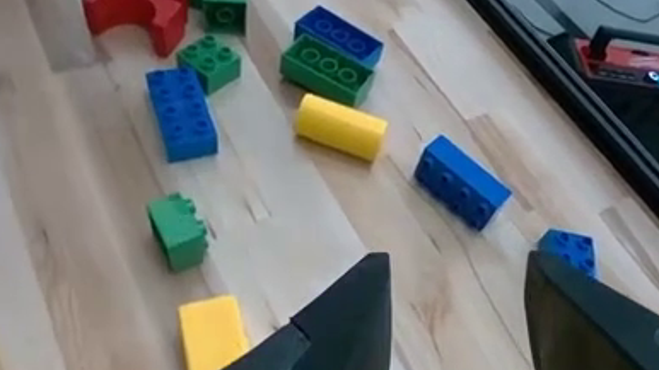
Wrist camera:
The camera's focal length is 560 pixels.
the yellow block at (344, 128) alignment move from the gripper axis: 5.1 cm to the left and 4.3 cm down
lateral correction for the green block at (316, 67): left
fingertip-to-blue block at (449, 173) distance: 26.7 cm
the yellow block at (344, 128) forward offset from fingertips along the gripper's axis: 27.4 cm
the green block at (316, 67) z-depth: 42.1 cm
